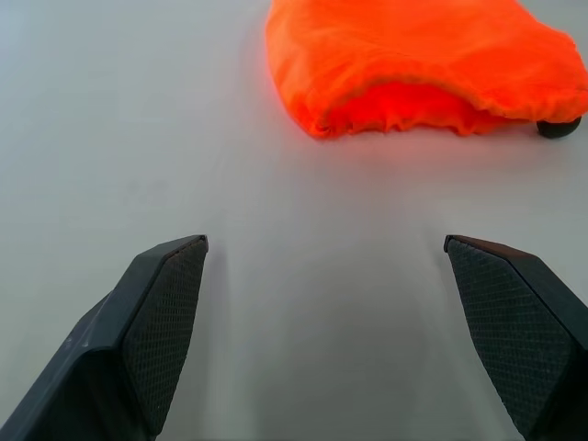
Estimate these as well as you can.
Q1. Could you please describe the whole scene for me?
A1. A bright orange piece of gathered fabric, which looks like a small pouch, lies near the top of the view on a plain, smooth grey surface, with a small black object at its right edge. Two dark gripper fingers with textured inner pads reach in from the bottom left and right corners, with an empty gap between them.

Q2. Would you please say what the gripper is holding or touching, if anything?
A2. Nothing; its jaws are empty.

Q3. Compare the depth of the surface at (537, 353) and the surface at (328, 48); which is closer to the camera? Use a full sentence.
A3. Looking at the surface at (537, 353) and the surface at (328, 48), what sits nearer the lens is the surface at (537, 353).

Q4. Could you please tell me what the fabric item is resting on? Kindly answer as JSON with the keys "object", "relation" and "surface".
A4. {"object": "bright orange fabric item", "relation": "on", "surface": "plain grey surface"}

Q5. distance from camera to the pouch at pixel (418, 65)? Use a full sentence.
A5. The pouch at pixel (418, 65) is at a depth of 0.132 m.

